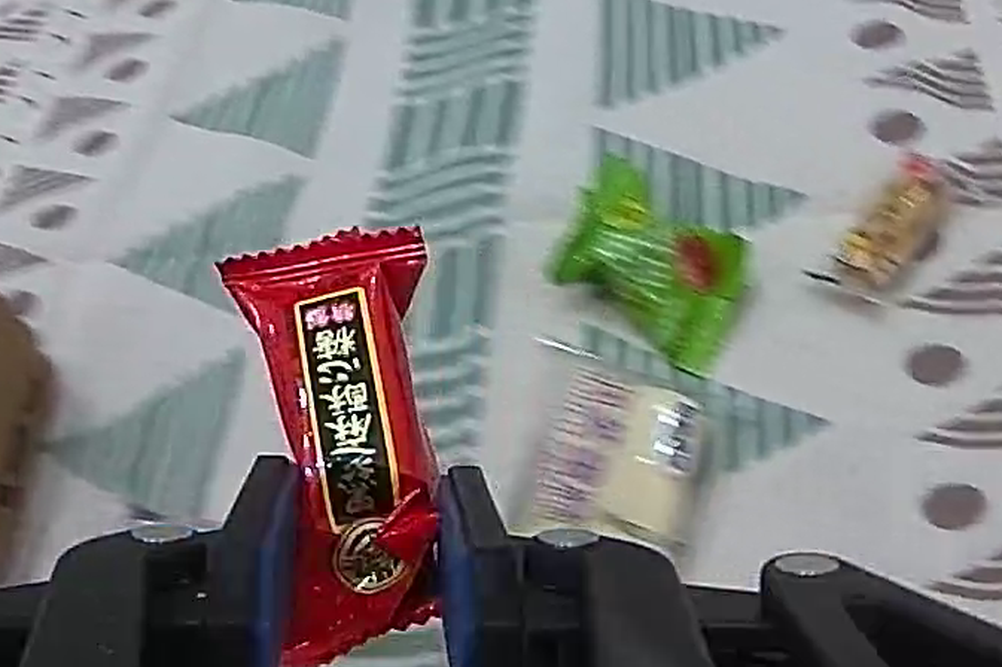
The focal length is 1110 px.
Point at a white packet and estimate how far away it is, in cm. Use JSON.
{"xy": [618, 445], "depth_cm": 27.5}
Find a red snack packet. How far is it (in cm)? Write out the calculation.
Location: (349, 384)
Endpoints: (319, 237), (379, 635)
Apparent size = sqrt((379 - 319)^2 + (635 - 237)^2) = 402 px
Physical size: about 5.2 cm
Distance = focal length * physical size / apparent size = 1110 * 5.2 / 402 = 14.4 cm
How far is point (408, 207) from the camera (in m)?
0.392
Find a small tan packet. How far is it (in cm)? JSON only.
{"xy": [885, 219], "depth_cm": 30.9}
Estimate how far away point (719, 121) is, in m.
0.373
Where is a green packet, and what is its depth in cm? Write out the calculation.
Location: (646, 259)
Endpoints: (576, 213), (736, 322)
Apparent size = sqrt((736 - 576)^2 + (322 - 213)^2) = 194 px
Physical size: about 5.8 cm
Distance = focal length * physical size / apparent size = 1110 * 5.8 / 194 = 33.2 cm
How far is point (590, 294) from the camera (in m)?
0.341
